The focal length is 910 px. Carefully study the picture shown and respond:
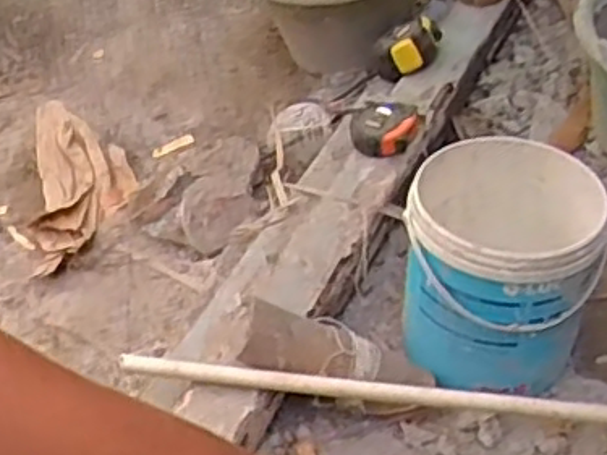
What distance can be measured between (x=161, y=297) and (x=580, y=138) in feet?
1.863

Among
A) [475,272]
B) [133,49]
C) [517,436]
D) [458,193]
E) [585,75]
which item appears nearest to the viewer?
[475,272]

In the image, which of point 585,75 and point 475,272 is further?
point 585,75

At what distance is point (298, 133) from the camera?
111.8 centimetres

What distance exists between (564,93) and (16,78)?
78.6cm

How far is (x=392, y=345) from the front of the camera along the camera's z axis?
3.023 ft

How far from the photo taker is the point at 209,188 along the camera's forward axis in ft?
3.546

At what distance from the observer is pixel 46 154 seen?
1186 millimetres

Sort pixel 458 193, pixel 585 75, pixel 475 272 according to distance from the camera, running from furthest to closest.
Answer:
pixel 585 75 > pixel 458 193 > pixel 475 272

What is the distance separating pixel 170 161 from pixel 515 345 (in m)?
0.533

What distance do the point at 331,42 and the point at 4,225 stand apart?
1.531 ft

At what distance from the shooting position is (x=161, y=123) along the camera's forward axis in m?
1.231

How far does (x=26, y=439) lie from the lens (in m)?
0.157

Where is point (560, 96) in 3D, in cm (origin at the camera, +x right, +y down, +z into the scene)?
(33.8, -17.2, 119.9)

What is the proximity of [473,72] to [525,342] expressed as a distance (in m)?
0.489

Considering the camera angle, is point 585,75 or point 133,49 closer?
point 585,75

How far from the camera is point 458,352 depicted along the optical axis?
83.8cm

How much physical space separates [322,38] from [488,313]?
512 mm

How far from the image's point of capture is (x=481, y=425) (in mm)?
820

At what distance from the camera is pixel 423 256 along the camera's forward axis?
2.613 ft

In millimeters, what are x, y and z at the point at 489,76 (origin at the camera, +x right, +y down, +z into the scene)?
(248, -201, 1216)

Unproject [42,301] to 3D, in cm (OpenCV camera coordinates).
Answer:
(-29.0, 8.3, 101.2)

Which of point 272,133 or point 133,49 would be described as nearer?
point 272,133
